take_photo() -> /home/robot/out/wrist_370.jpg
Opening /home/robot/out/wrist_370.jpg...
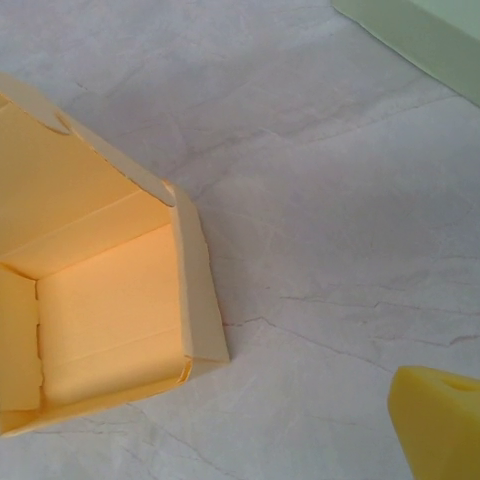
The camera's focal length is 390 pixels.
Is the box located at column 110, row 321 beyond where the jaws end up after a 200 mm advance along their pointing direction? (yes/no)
no
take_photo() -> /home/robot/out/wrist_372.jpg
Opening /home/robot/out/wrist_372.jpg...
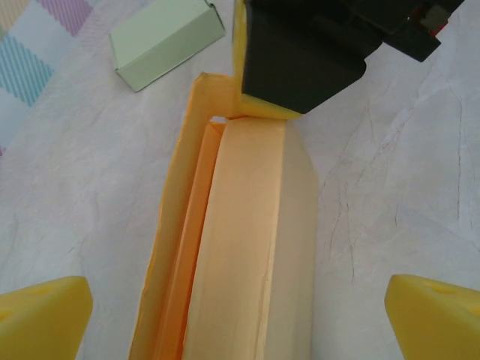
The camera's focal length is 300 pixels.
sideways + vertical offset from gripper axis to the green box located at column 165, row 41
88 mm to the left and 68 mm up
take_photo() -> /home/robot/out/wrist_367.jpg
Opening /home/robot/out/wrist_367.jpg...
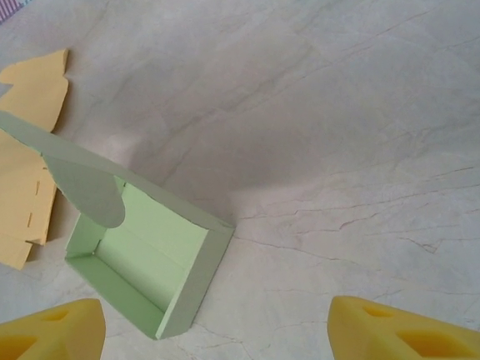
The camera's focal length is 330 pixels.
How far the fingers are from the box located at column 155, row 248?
238 mm
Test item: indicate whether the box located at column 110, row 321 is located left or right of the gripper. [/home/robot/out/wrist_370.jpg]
left
